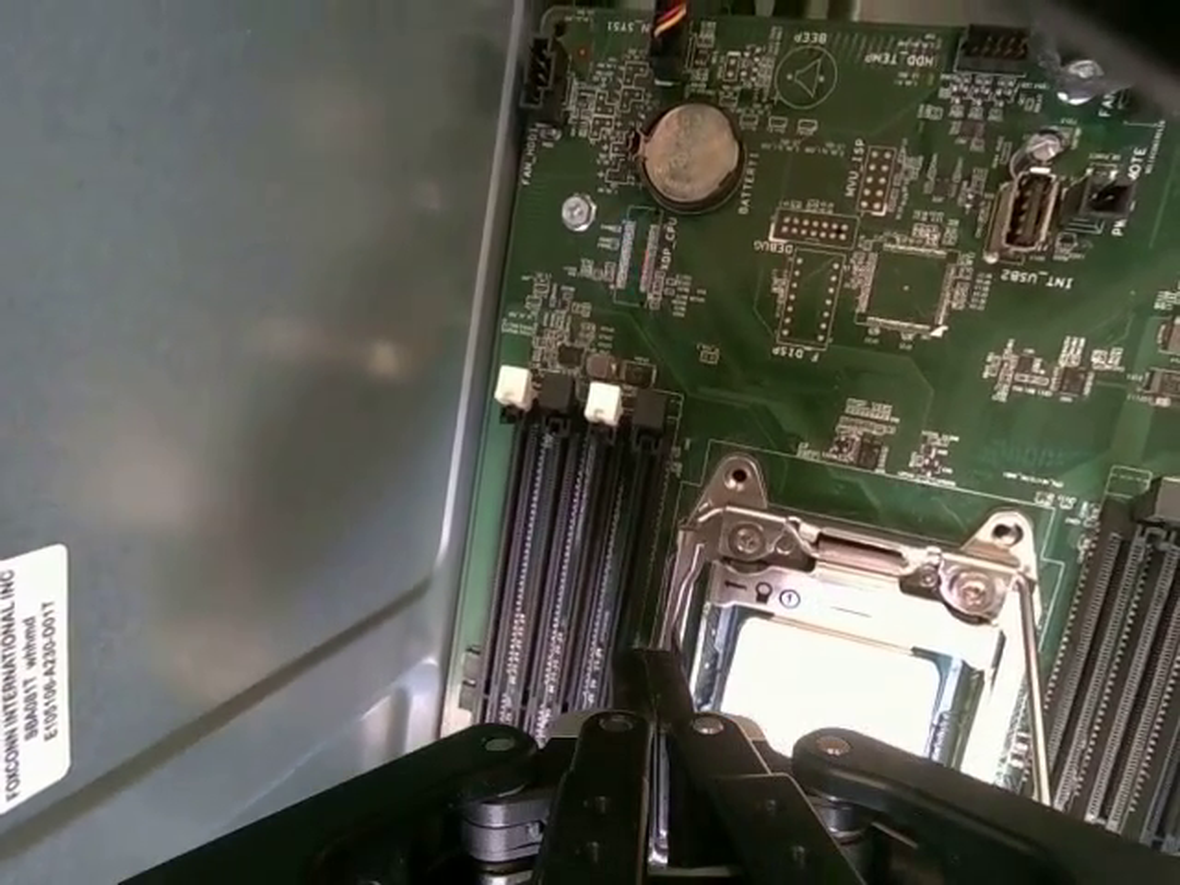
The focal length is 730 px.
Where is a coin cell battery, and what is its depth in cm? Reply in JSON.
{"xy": [692, 152], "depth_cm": 15.1}
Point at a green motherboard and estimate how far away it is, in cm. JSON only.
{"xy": [885, 397], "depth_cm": 15.2}
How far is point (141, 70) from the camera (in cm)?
7.8
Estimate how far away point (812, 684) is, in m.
0.16
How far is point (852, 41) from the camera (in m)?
0.14
